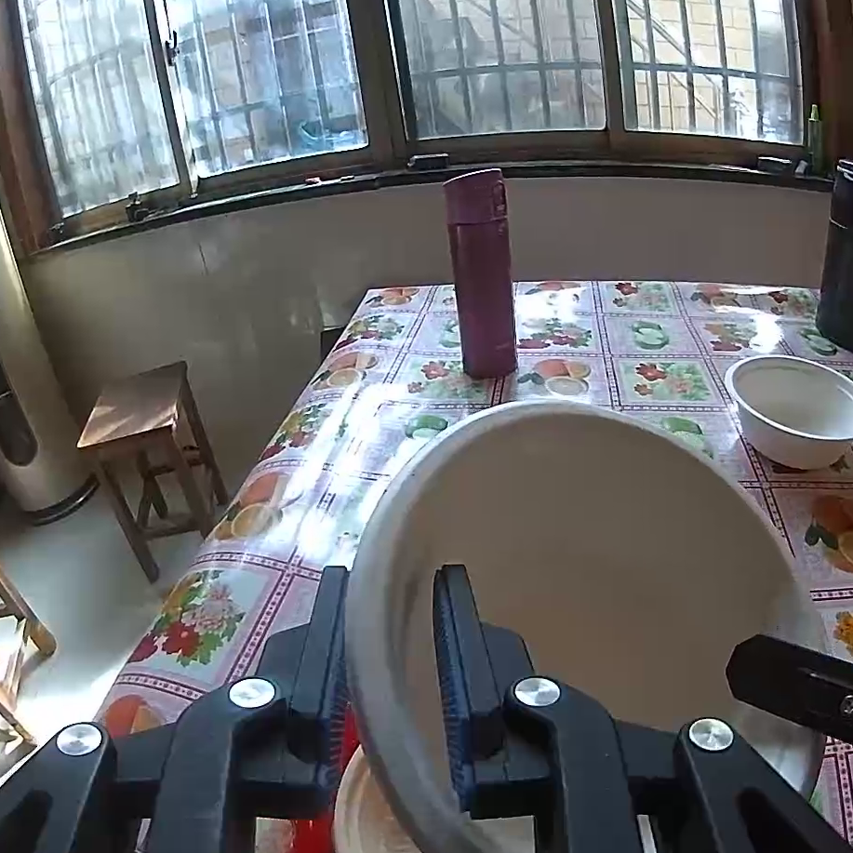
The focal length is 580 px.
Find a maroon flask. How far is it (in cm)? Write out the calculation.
Position in the image: (481, 268)
Opposite edges: (454, 278), (511, 273)
Span in pixels = sqrt((511 - 454)^2 + (278 - 273)^2) = 57 px
Actual span: about 5.9 cm
Distance from the camera = focal length * actual span / span in pixels = 580 * 5.9 / 57 = 60.0 cm
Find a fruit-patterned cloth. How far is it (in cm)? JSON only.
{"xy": [661, 379], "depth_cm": 56.5}
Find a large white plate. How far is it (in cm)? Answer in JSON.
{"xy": [596, 556], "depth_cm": 14.9}
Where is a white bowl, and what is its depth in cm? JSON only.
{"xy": [800, 410], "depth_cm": 45.7}
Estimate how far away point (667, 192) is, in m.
1.221
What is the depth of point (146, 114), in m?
1.520
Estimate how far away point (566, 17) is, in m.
1.247
